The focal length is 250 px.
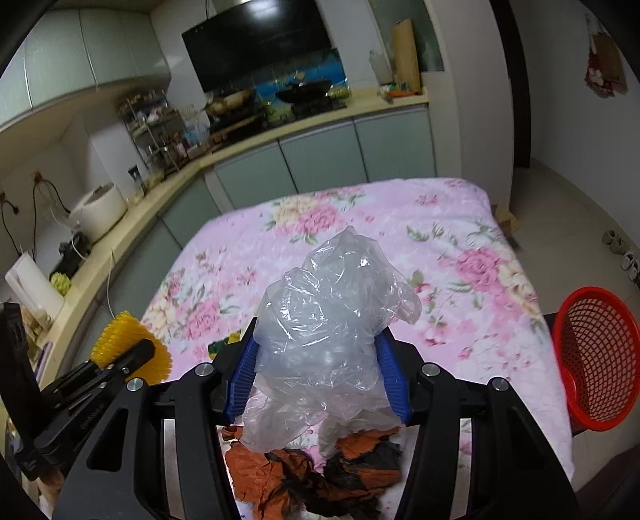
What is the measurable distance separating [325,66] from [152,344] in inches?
66.18

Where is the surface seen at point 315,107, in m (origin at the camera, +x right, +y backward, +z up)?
(-0.014, -1.168, 0.858)

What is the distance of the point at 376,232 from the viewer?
38.3 centimetres

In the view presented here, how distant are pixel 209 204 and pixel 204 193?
6.6 cm

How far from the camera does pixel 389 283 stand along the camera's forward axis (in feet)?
0.37

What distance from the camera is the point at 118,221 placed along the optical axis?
86.5 cm

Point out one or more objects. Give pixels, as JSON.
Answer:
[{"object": "red mesh basket", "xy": [596, 360]}, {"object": "crumpled clear plastic bag", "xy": [332, 320]}]

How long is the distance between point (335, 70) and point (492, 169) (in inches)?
43.85

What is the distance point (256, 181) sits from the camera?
1173mm

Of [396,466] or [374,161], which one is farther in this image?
[374,161]

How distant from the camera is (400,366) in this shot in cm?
7.8

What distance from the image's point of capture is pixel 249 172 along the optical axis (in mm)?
1138

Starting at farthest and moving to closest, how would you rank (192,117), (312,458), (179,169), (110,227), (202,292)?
(192,117) → (179,169) → (110,227) → (202,292) → (312,458)

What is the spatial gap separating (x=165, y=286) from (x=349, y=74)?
157.5cm

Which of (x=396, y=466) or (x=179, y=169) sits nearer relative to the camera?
(x=396, y=466)

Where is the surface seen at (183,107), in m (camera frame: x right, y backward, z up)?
(-0.941, -1.274, 1.080)

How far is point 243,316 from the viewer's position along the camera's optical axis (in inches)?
13.25

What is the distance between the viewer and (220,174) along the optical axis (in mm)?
1137
